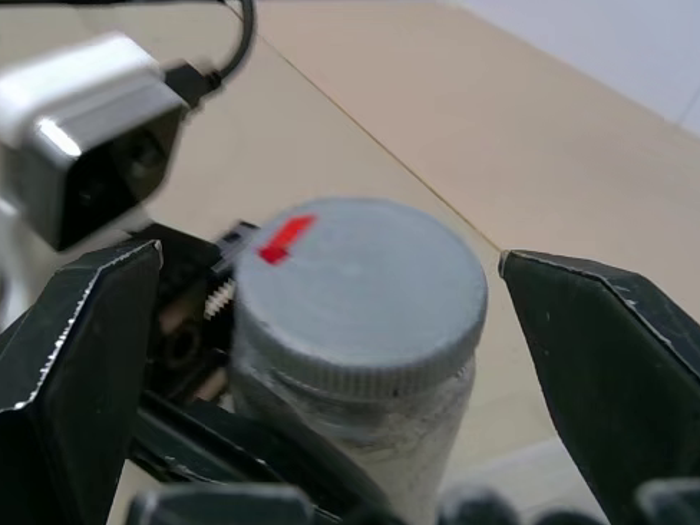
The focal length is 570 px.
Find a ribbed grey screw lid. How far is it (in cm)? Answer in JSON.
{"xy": [362, 296], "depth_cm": 10.8}
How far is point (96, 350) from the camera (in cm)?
7.1
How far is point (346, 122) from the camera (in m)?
0.521
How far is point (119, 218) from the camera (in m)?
0.159
